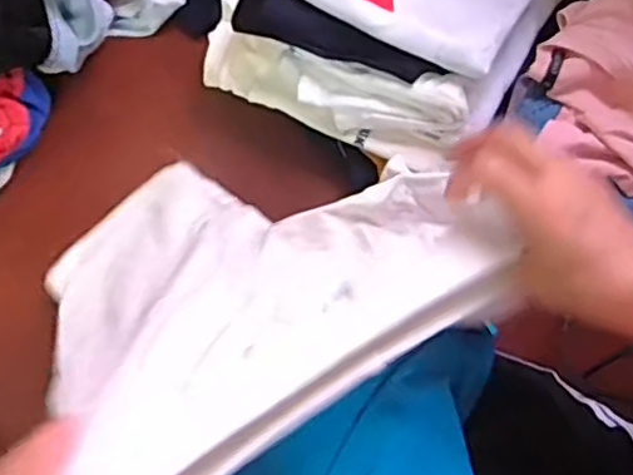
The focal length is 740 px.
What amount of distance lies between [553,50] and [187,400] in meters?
0.372

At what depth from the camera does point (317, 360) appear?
0.421m

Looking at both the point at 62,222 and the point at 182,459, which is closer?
the point at 182,459

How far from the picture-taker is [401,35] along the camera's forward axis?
22.10 inches

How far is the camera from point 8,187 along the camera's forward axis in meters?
0.701

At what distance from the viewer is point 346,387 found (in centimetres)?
41.6

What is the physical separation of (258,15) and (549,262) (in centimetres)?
31.9

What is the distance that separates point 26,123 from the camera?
67.5cm

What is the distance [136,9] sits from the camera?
0.698 meters

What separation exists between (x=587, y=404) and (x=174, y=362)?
11.19 inches

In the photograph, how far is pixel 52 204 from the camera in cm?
70.0

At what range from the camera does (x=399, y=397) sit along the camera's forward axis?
486 millimetres

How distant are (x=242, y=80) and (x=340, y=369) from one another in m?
0.304

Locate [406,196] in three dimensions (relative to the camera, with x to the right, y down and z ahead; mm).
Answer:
(69, -32, 552)

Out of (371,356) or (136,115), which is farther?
(136,115)

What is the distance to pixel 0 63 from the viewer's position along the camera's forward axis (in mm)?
642

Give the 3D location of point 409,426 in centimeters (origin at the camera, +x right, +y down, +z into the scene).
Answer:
(6.1, 11.9, 48.1)

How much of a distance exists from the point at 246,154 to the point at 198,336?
0.246 m

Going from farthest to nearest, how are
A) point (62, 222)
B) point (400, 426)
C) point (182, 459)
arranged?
1. point (62, 222)
2. point (400, 426)
3. point (182, 459)

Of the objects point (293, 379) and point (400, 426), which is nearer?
point (293, 379)

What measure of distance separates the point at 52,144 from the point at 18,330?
0.162m

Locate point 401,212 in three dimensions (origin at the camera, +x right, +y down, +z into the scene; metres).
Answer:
(0.066, -0.019, 0.556)

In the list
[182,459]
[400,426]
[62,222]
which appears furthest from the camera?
[62,222]
